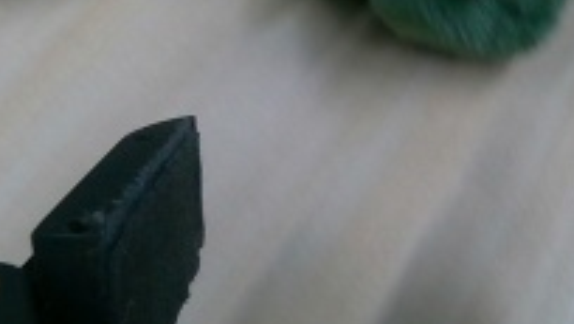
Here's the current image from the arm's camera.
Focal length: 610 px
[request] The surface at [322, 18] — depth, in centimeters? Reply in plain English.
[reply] The surface at [322, 18] sits about 15.9 centimetres away.
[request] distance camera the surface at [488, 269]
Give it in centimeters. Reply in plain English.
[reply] 13.1 centimetres from the camera.
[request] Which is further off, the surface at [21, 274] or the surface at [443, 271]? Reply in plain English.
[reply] Probably the surface at [443, 271].
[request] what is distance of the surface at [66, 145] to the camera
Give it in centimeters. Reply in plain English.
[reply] Looks like 14.6 centimetres.
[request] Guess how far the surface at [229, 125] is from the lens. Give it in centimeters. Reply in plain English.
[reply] About 14.7 centimetres from the camera.
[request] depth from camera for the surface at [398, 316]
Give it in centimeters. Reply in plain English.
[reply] 12.8 centimetres from the camera.
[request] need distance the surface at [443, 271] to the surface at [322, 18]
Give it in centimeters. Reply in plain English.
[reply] Just about 7.2 centimetres.
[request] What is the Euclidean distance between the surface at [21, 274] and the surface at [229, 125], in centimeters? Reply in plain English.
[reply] About 8.1 centimetres.
